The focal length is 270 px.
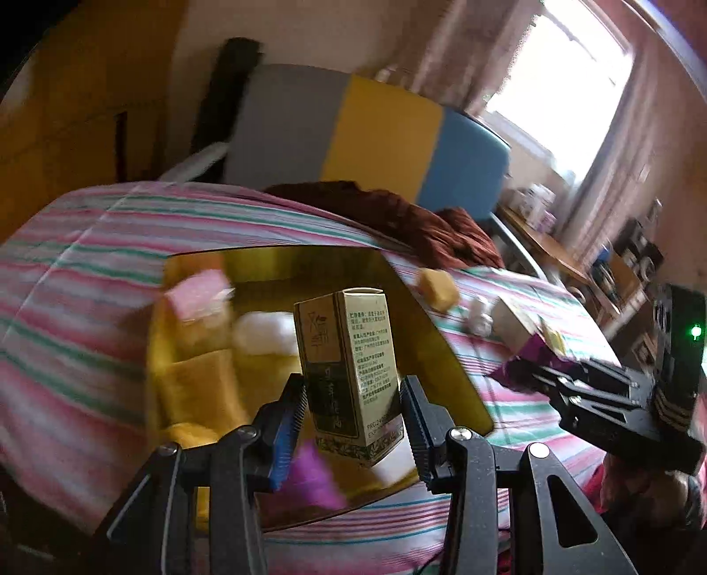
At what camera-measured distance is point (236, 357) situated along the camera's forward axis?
0.815 ft

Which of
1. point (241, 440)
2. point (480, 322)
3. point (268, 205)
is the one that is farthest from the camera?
point (268, 205)

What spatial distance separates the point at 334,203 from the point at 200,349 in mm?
433

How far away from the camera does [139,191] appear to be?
1.361ft

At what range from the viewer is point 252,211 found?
453mm

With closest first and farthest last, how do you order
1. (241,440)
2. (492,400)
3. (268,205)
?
1. (241,440)
2. (492,400)
3. (268,205)

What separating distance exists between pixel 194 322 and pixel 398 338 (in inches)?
9.42

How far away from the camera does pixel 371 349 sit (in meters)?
0.11

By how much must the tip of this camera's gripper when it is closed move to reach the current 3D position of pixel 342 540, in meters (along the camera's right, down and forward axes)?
(-0.007, 0.145, 0.025)

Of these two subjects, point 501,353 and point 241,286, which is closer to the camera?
point 241,286

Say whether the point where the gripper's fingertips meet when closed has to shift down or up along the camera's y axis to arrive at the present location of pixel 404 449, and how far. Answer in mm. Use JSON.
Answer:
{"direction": "down", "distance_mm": 81}

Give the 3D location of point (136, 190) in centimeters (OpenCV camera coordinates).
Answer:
(-47.5, -26.1, 41.3)

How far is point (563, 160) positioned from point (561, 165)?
1.64 inches

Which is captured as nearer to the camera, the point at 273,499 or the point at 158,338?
the point at 273,499

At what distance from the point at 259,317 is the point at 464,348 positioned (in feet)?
0.90

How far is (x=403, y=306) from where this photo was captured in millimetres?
332

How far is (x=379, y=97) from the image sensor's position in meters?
0.77

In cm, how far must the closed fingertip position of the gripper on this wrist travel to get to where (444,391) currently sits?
18.6

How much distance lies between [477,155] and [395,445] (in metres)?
1.17

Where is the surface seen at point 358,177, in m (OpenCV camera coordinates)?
(0.022, -0.487, 0.921)

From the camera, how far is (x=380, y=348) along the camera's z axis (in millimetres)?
110

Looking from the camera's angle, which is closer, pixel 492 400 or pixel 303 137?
pixel 492 400

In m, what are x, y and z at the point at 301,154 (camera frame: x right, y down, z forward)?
(-0.184, -0.561, 0.855)

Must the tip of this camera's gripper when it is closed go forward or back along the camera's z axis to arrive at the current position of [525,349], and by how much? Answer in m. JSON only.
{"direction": "forward", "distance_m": 0.037}

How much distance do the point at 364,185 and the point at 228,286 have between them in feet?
2.66

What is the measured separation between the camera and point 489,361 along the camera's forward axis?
35.8cm

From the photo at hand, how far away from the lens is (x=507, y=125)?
1.03m
